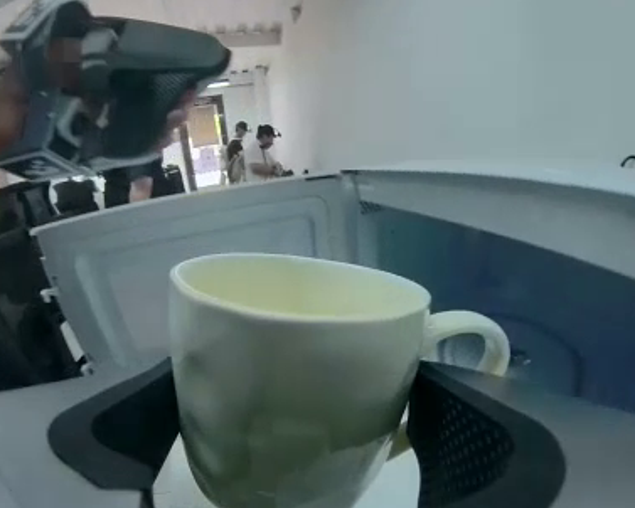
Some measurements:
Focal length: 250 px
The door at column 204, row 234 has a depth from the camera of twenty-six centimetres.
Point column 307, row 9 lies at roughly one hundred ninety-four centimetres from the camera.
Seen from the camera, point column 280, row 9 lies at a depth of two hundred seventeen centimetres.
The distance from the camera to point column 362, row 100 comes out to one hundred sixty-one centimetres.
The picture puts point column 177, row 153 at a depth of four hundred five centimetres.
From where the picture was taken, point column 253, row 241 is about twenty-eight centimetres away.
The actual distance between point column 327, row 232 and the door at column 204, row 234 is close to fourteen centimetres.
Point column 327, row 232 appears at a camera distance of thirty centimetres.
